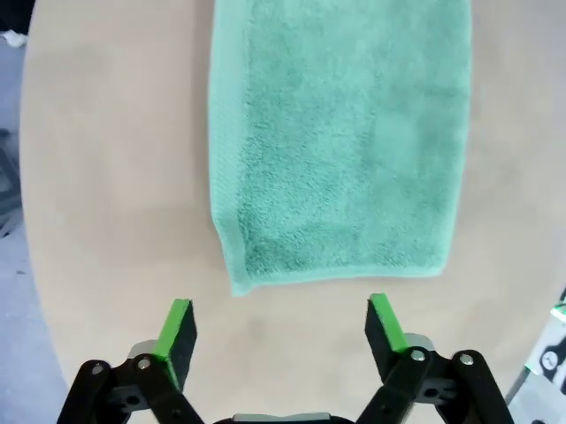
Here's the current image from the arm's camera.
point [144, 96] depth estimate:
16.4 centimeters
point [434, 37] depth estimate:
18.1 centimeters
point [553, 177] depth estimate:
24.7 centimeters
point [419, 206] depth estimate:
22.0 centimeters
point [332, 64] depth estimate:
17.7 centimeters
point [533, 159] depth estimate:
23.3 centimeters
